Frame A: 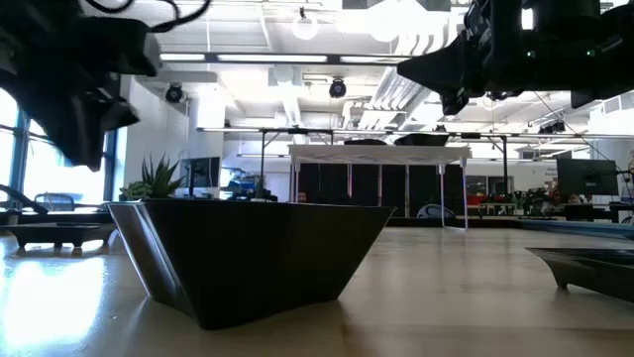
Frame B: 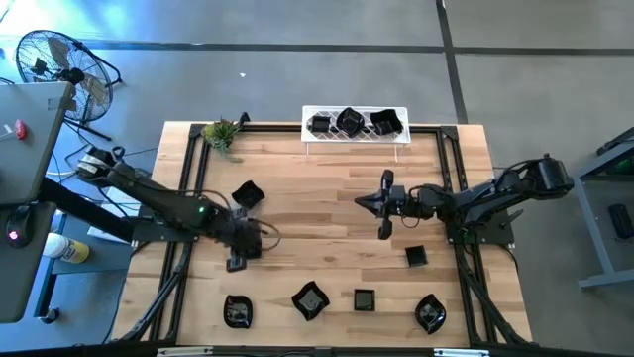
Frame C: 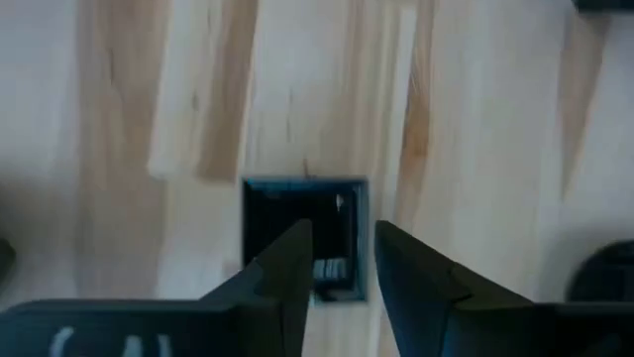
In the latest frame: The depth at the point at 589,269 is 0.19m.
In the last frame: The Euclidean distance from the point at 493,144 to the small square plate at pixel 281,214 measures 0.13m.
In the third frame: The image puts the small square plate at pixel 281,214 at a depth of 0.16m.
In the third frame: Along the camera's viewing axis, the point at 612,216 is 0.20m out.
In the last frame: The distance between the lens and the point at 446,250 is 0.18m.
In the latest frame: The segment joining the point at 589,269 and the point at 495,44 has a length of 0.15m.
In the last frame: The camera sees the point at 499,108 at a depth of 0.19m.
